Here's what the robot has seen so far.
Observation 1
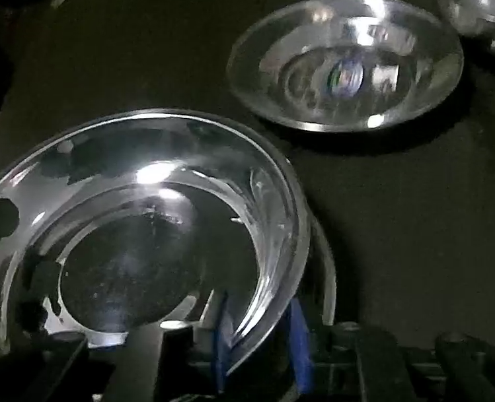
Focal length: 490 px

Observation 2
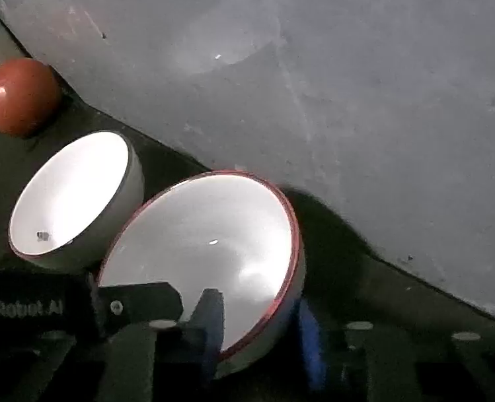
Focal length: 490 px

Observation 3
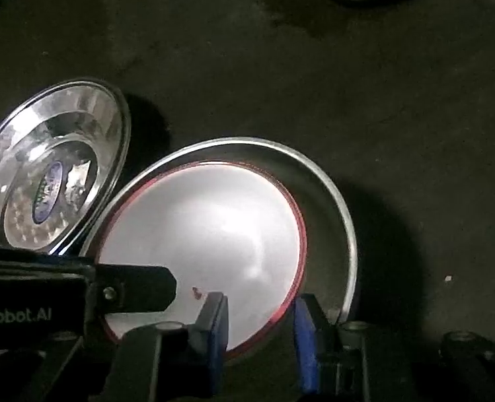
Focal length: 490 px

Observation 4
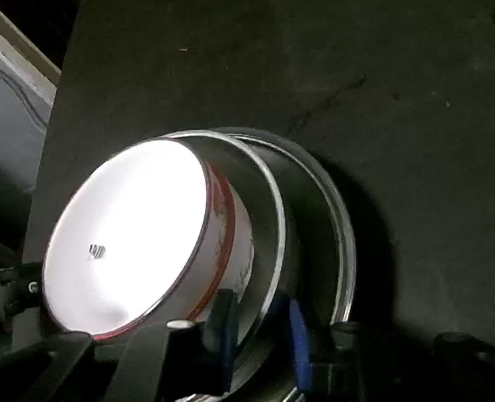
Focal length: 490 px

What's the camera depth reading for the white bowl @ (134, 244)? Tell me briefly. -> Roughly 16.4 cm from the viewpoint.
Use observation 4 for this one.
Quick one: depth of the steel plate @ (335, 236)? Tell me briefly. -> 18.2 cm from the camera.
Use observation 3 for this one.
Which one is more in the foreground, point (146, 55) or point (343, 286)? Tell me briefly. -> Point (343, 286), it seems.
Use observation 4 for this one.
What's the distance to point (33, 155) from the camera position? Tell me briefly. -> Roughly 111.8 cm from the viewpoint.
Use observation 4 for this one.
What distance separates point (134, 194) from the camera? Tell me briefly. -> Estimated at 17.6 cm.
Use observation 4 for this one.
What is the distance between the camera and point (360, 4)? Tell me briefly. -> Looks like 30.5 cm.
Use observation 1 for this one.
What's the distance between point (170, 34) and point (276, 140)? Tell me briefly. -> About 18.2 cm.
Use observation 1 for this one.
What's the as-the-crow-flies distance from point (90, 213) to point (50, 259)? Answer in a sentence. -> They're about 3.0 cm apart.
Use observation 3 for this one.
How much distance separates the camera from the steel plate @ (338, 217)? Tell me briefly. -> Depth: 16.8 cm.
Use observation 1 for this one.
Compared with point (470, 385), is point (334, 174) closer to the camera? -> no
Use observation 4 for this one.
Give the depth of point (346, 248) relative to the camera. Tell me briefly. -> Approximately 17.9 cm.
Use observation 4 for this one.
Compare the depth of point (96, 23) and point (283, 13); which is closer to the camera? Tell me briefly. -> Point (283, 13), it seems.
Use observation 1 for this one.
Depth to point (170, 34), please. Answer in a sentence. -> The depth is 42.0 cm.
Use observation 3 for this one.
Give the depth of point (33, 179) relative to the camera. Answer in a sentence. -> It's 33.8 cm away.
